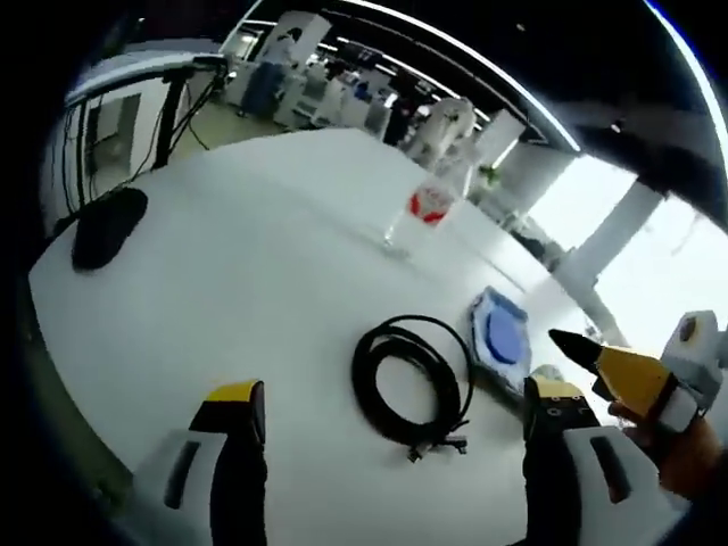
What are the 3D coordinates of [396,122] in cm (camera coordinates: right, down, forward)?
(8.4, -160.0, 207.7)

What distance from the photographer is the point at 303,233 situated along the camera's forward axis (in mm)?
256

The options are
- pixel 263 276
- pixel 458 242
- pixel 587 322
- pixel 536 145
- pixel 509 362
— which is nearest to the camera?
pixel 263 276

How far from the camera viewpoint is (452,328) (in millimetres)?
289

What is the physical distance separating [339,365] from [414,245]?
0.196 meters

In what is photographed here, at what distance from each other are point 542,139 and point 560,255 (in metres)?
3.809

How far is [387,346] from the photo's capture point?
7.99 inches

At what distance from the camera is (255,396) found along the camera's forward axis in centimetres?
8.2

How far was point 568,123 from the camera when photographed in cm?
264.9

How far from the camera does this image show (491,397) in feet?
0.783

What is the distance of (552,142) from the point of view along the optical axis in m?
3.833

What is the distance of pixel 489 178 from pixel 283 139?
3.596 meters

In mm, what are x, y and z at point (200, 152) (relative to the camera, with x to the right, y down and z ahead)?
(-280, -190, 241)

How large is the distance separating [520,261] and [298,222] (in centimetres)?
83.9

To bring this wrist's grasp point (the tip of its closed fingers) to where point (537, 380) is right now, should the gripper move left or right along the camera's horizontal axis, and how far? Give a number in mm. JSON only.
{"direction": "right", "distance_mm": 71}

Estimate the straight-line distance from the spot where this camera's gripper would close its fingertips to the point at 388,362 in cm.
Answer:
8.2

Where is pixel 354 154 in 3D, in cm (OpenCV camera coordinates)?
(-9.2, -34.3, 59.1)

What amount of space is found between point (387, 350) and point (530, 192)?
5.304 meters

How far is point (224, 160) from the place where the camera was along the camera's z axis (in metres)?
0.261

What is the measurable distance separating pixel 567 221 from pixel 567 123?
1862mm

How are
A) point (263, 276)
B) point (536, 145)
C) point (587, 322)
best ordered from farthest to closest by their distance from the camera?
point (536, 145), point (587, 322), point (263, 276)

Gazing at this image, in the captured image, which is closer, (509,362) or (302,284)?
(302,284)

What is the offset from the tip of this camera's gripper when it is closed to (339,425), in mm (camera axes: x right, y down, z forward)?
(-31, 49, 17)

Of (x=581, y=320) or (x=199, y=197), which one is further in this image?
(x=581, y=320)

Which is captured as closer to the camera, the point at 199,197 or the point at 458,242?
the point at 199,197

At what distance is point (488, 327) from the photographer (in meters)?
0.318

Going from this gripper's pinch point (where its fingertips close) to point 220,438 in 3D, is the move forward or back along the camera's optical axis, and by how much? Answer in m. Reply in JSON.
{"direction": "back", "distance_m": 0.033}
